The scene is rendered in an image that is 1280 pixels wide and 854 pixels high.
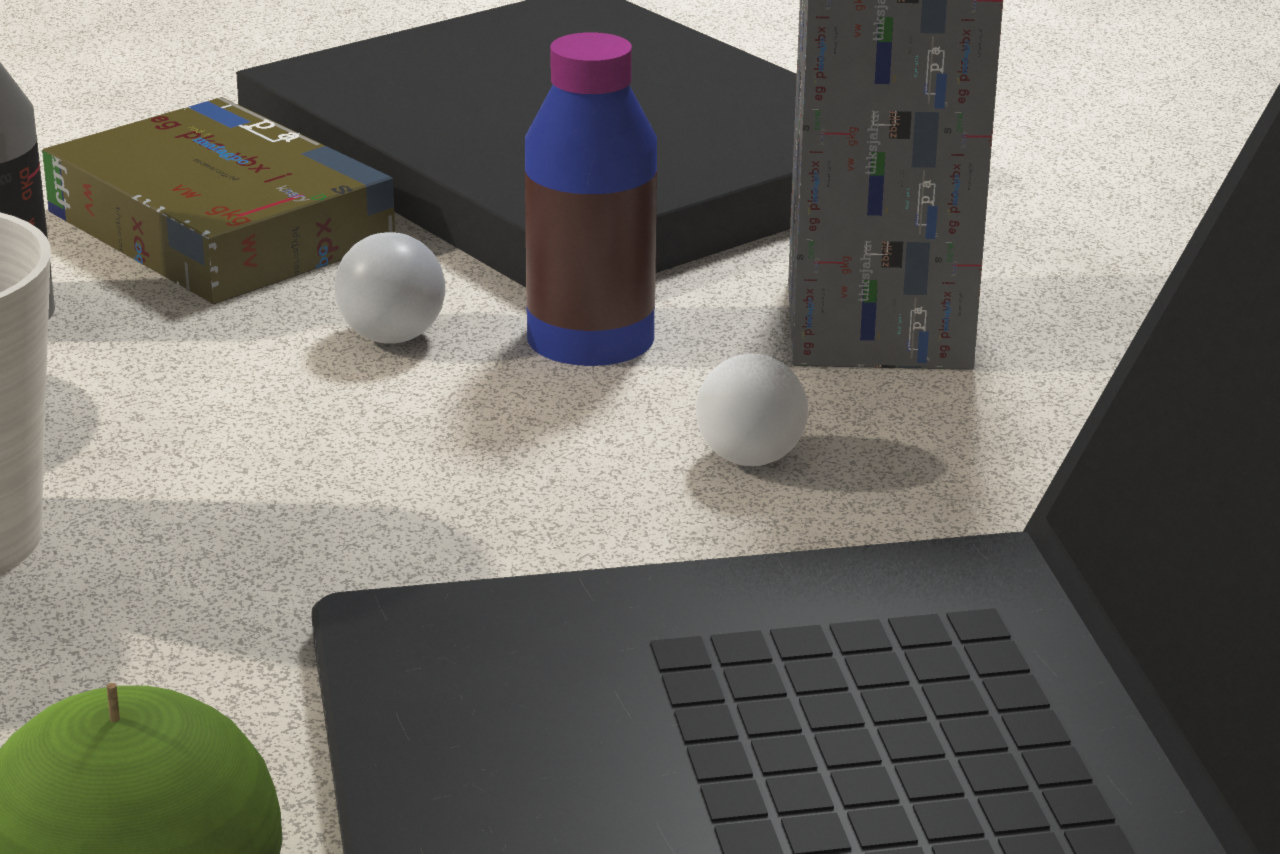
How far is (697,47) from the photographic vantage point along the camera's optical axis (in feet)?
4.038

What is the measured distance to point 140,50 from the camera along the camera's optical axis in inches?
50.96

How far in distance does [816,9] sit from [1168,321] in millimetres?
188

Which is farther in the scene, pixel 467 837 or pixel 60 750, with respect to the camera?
pixel 467 837

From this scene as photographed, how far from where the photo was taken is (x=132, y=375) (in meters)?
0.985

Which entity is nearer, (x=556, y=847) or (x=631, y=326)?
(x=556, y=847)

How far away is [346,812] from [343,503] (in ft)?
0.636

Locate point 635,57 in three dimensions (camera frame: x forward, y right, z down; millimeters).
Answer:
(1218, -2, -173)

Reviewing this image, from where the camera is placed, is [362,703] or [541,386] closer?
[362,703]

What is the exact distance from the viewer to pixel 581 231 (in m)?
0.969

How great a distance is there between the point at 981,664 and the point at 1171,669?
60mm

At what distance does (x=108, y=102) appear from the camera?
4.042 ft

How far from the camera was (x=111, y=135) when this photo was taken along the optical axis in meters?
1.117

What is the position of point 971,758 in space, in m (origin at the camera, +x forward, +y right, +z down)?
(0.751, 0.096, 0.096)

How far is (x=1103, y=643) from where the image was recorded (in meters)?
0.803

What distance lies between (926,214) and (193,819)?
425mm

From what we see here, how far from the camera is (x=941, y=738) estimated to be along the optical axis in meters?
0.761
